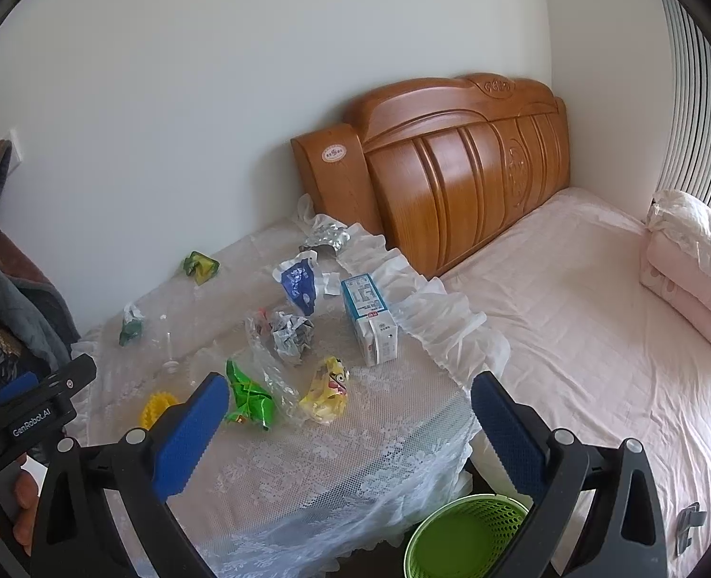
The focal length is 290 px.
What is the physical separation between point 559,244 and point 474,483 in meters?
0.900

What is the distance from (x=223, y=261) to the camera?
0.609 metres

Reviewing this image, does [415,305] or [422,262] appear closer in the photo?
[415,305]

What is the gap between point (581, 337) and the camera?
0.643 m

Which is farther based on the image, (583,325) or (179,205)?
(583,325)

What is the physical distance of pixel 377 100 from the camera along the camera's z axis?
593 mm

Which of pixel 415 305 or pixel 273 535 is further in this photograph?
pixel 415 305

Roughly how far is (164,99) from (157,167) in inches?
6.09

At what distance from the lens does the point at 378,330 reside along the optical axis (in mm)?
324

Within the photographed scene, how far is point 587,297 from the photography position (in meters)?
0.734

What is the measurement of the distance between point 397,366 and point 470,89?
850mm

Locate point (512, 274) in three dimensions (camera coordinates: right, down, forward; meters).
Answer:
(0.512, -0.047, 0.855)

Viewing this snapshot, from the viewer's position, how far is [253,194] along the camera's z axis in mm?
640

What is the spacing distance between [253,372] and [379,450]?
176 millimetres

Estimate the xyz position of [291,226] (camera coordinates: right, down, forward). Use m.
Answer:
(-0.150, -0.145, 0.662)

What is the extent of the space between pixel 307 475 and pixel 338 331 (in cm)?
20.4

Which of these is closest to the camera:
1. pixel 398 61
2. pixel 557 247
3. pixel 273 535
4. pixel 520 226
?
pixel 273 535

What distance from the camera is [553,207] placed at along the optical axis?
110.5cm

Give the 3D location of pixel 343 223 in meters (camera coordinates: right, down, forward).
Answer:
(-0.028, -0.151, 0.667)

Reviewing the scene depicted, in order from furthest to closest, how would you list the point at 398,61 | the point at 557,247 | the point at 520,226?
the point at 520,226 → the point at 557,247 → the point at 398,61

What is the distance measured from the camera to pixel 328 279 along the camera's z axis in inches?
19.32

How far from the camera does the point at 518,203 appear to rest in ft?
3.222

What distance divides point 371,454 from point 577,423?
56.3cm
